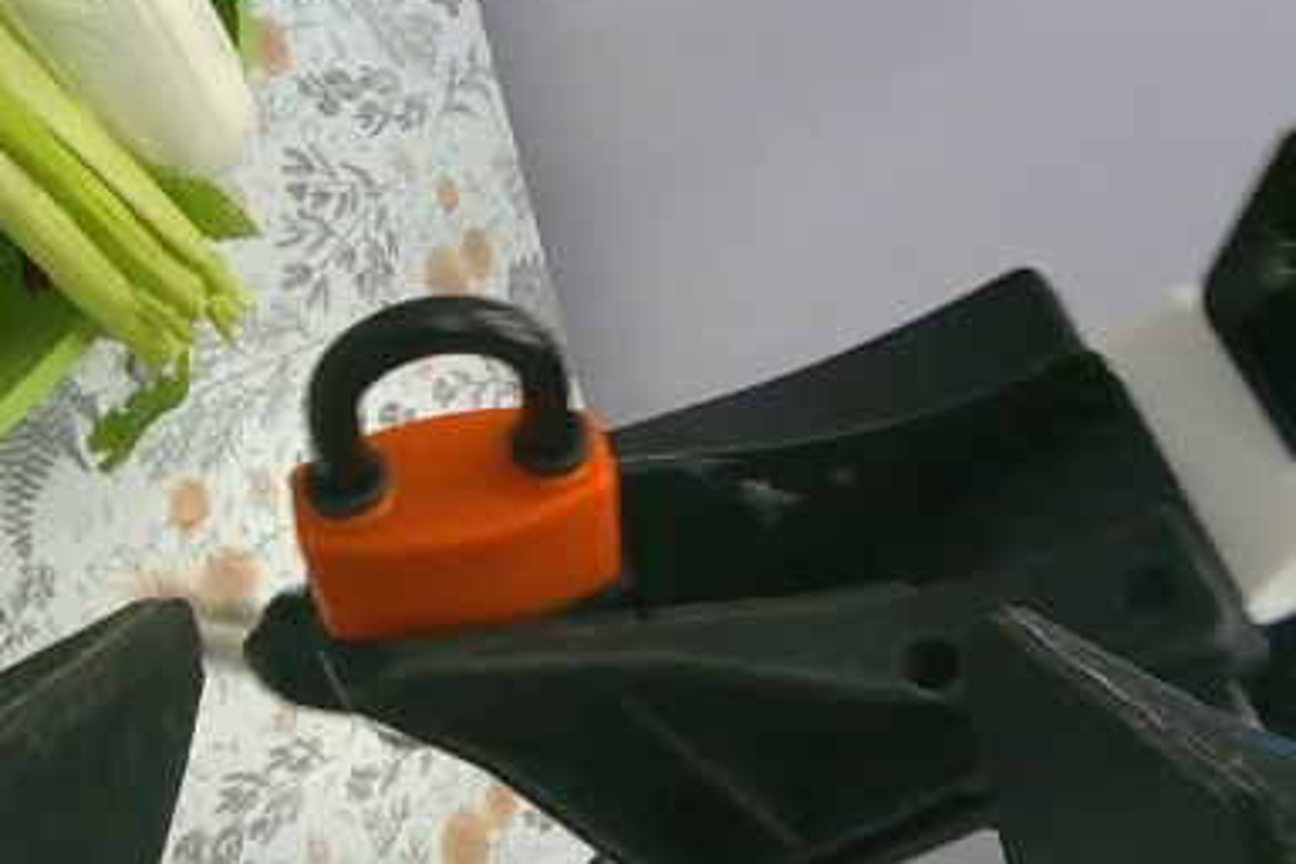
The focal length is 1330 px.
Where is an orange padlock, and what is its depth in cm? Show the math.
Location: (467, 521)
Opposite edges: (294, 490), (604, 438)
Size in the image = sqrt((604 - 294)^2 + (490 - 438)^2) = 314 px
Actual size ≈ 4.0 cm
Depth = focal length * actual size / size in the image = 1330 * 4.0 / 314 = 16.9 cm
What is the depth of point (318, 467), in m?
0.163
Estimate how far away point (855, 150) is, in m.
0.764
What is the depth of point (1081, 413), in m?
0.218
